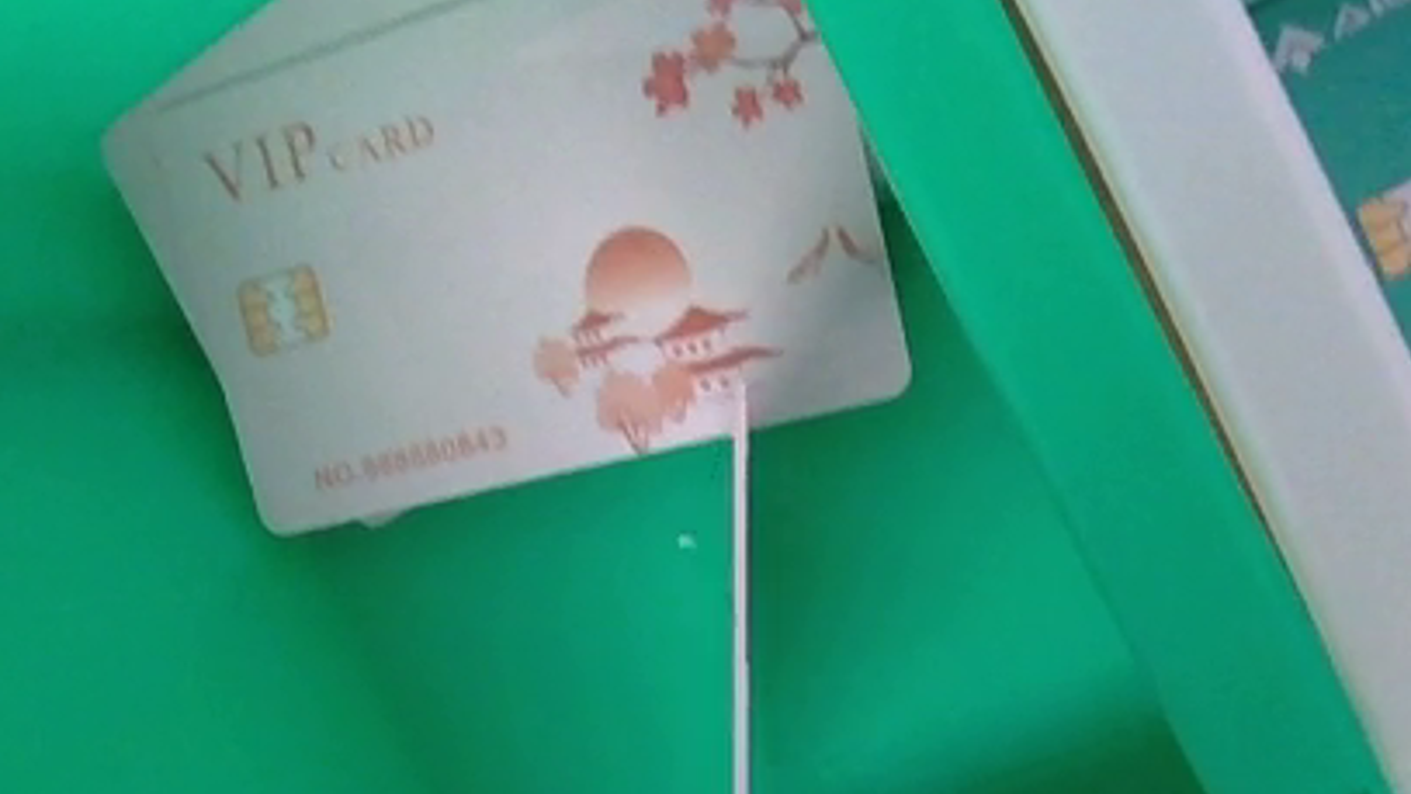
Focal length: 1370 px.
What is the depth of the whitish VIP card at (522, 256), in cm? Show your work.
Real size ≈ 5.4 cm
Edges: (439, 17), (595, 462)
Size in pixels = √((595 − 439)² + (462 − 17)²) = 472 px
Depth = focal length × real size ÷ size in pixels = 1370 × 5.4 ÷ 472 = 15.7 cm
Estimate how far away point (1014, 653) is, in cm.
16.5
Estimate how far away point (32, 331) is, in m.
0.156
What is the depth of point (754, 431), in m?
0.168
